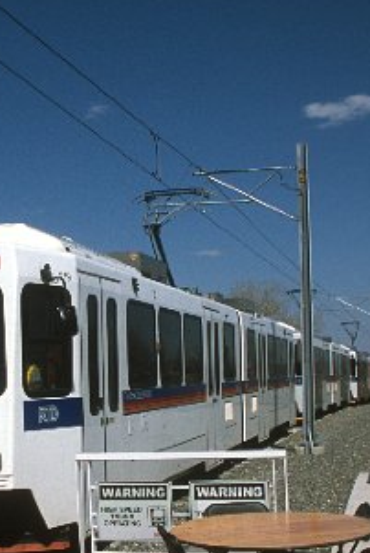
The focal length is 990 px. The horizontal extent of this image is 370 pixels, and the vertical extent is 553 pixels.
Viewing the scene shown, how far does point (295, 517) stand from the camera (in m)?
6.38

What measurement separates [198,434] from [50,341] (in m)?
6.49

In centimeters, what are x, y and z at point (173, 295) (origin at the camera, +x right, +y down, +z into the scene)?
(-17, 28, 1398)

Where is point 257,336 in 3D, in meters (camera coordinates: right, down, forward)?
(1.56, 1.29, 21.25)

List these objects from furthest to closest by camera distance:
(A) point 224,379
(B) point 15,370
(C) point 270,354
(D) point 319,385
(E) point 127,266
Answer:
(D) point 319,385 > (C) point 270,354 > (A) point 224,379 > (E) point 127,266 > (B) point 15,370

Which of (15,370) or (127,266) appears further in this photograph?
(127,266)

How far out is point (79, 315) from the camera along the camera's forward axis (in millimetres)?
9831

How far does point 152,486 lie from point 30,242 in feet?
10.5

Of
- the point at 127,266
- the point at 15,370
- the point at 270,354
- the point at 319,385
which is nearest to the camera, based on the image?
the point at 15,370

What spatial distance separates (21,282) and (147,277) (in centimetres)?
426

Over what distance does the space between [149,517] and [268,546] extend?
227 cm

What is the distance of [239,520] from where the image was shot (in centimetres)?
631

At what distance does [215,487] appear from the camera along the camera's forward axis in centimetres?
734

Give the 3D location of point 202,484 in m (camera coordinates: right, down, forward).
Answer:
(0.13, 1.55, 7.28)

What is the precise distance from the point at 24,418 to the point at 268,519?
3235 millimetres

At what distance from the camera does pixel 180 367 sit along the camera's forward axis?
1406 centimetres

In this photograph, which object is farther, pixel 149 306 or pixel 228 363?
pixel 228 363

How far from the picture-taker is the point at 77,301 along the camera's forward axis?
32.2ft

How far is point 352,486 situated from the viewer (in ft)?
50.9

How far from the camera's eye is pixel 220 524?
20.2 ft

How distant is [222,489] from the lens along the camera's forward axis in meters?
7.36

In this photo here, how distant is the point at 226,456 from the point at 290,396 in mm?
20639

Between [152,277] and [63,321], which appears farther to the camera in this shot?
[152,277]
